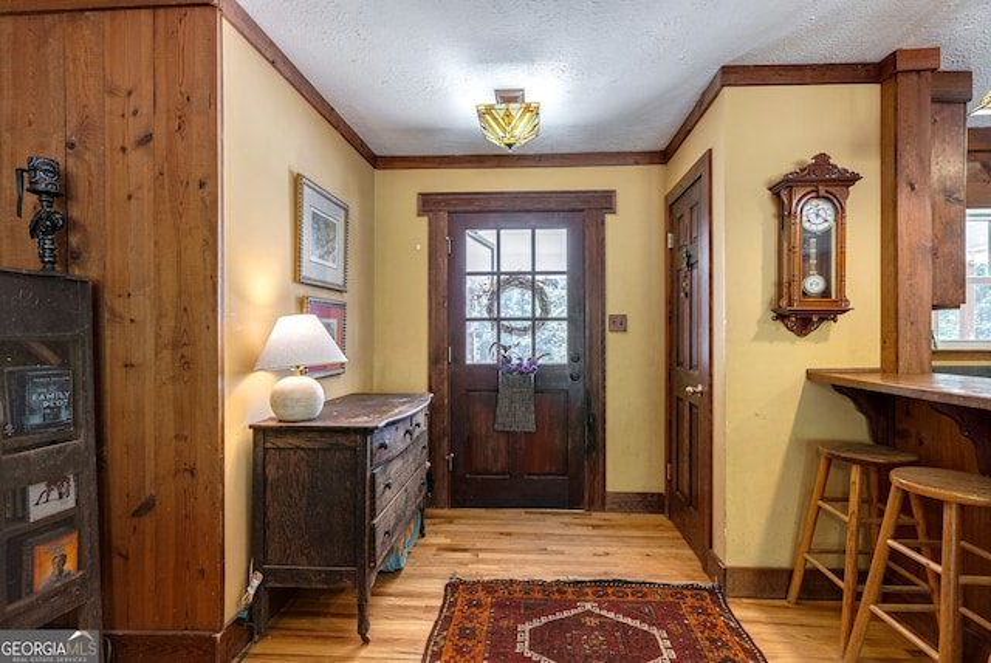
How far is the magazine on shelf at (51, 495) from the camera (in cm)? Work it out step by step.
Edge pixels: (26, 505), (76, 492)
Actual span ≈ 15.5 cm
Apparent span = √((76 − 26)² + (505 − 492)²) = 52 px
Focal length ≈ 520 px
Distance = focal length × actual span ÷ apparent span = 520 × 15.5 ÷ 52 = 155.0 cm
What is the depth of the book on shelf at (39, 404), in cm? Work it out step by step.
Edge pixels: (38, 365), (38, 434)
Actual span ≈ 20.2 cm
Apparent span = 434 − 365 = 69 px
Distance = focal length × actual span ÷ apparent span = 520 × 20.2 ÷ 69 = 152.2 cm
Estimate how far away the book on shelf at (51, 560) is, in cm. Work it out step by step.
Edge pixels: (75, 529), (25, 590)
Actual span ≈ 23.6 cm
Apparent span = √((75 − 25)² + (590 − 529)²) = 79 px
Distance = focal length × actual span ÷ apparent span = 520 × 23.6 ÷ 79 = 155.3 cm
